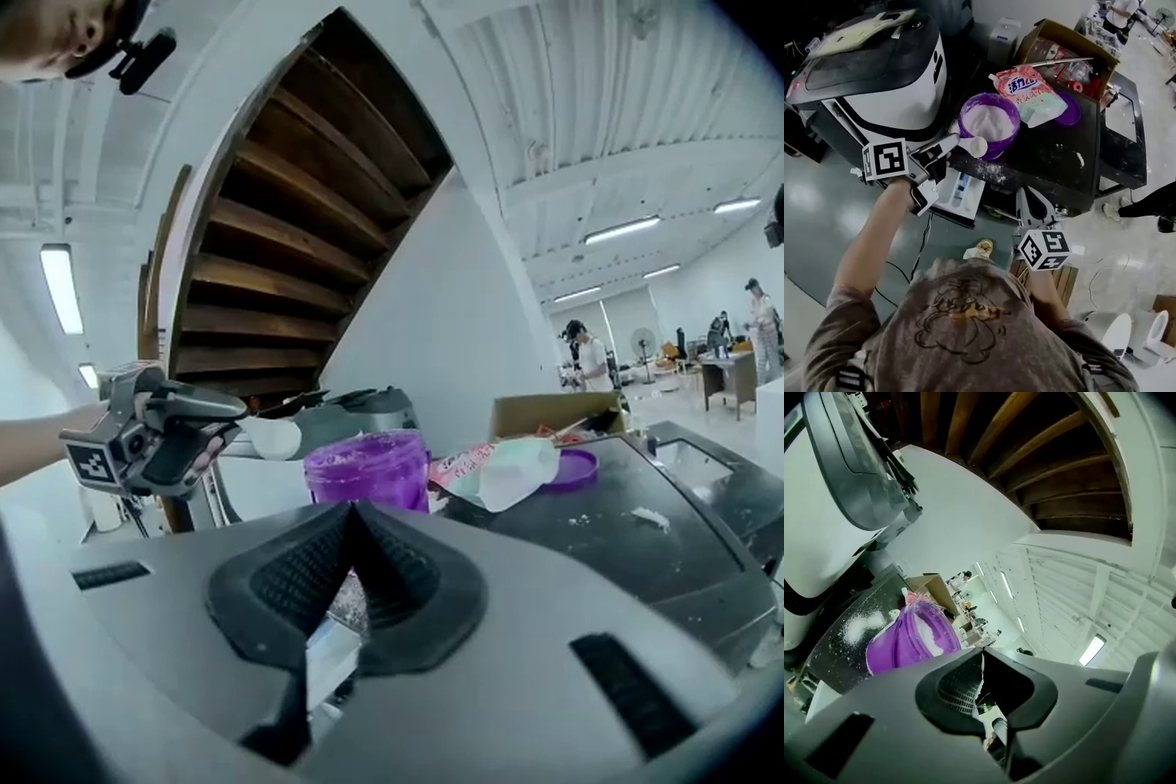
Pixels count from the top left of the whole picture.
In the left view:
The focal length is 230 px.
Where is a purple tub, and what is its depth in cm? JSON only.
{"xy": [370, 465], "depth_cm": 23.8}
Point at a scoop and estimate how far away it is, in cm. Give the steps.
Location: (274, 439)
Edges: (270, 419), (270, 460)
Size in the image = 460 - 419 = 41 px
Actual size ≈ 3.8 cm
Depth = focal length × actual size / size in the image = 230 × 3.8 / 41 = 21.3 cm
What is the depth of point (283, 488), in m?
0.545
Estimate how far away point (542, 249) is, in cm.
262.3
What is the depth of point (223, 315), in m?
1.180
